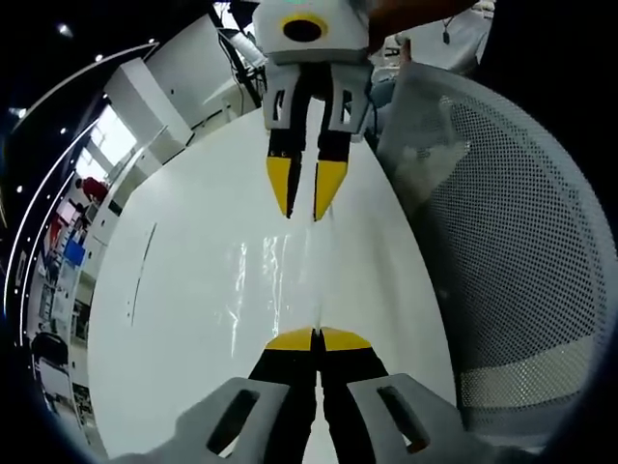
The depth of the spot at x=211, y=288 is 27.9 centimeters.
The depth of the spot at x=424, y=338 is 16.3 centimeters.
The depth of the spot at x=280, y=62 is 12.4 centimeters.
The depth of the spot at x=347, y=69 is 12.3 centimeters.
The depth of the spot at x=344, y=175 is 16.0 centimeters.
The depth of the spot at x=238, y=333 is 22.8 centimeters.
